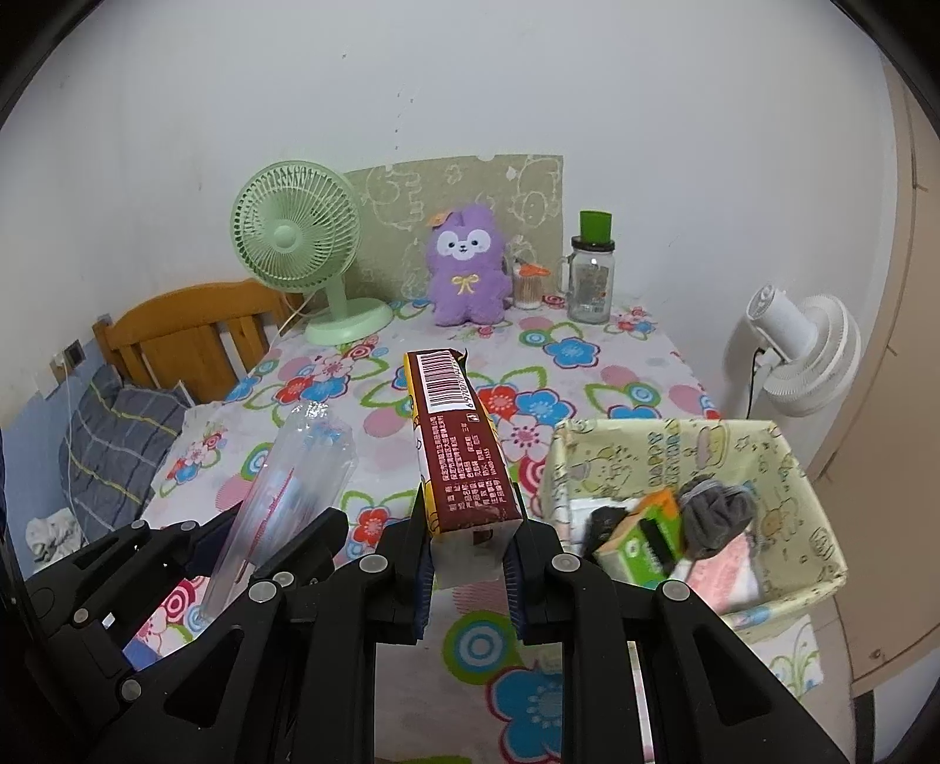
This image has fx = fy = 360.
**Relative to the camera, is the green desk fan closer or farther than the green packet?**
farther

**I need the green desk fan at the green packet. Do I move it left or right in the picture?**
right

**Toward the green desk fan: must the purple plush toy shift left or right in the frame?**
left

